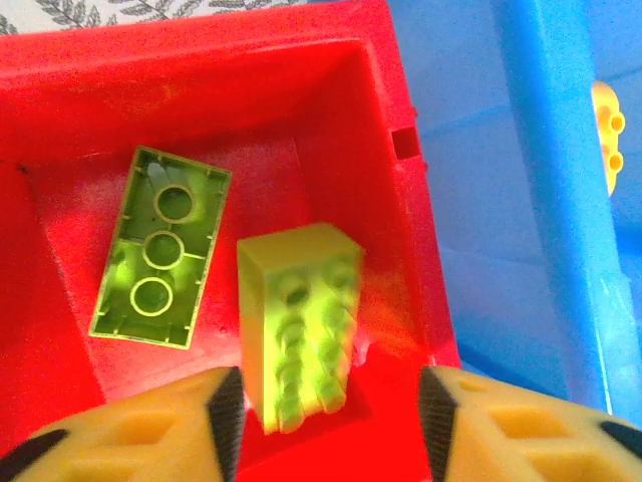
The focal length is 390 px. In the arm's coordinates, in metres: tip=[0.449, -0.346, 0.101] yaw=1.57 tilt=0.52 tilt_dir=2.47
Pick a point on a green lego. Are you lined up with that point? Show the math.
Green lego: at (154, 276)
Going straight down, the gripper lands at: (298, 346)
Gap right in the image ≈ -0.043 m
Gap up in the image ≈ 0.022 m
Image right, in the arm's axes = (cos(yaw), sin(yaw)) = (cos(1.57), sin(1.57)) = (0.001, 1.000)
Image up, in the arm's axes = (-sin(yaw), cos(yaw)) = (-1.000, 0.001)
Move = gap right × image right + gap up × image up = -0.043 × (0.001, 1.000) + 0.022 × (-1.000, 0.001) = (-0.022, -0.043) m
New position = tip + move = (0.449, -0.346) + (-0.022, -0.043) = (0.427, -0.389) m
Length of the move = √((-0.022)² + (-0.043)²) = 0.048 m
Lined up (within 0.02 m)? 0.048 ≥ 0.02, so no
